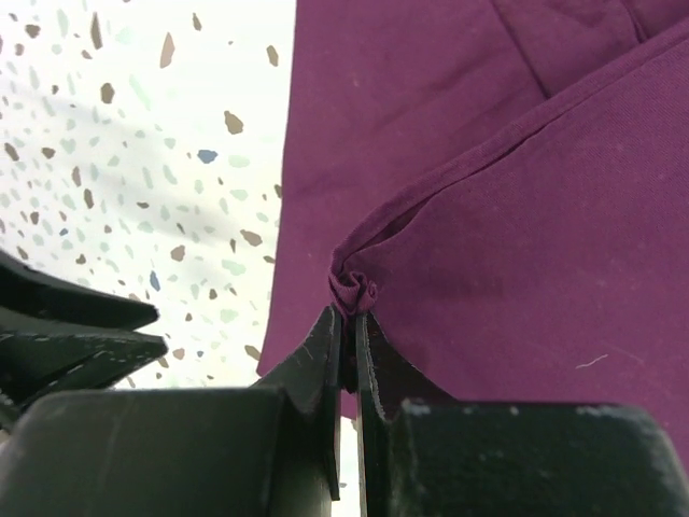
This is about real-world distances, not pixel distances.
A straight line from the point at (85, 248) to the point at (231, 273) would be 19.4 cm long.
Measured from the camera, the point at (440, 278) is 22.2 cm away.
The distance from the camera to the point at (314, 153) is 27.8 cm.
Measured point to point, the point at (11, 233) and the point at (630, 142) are 60.8 cm apart.
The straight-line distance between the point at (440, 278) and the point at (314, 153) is 12.1 cm.
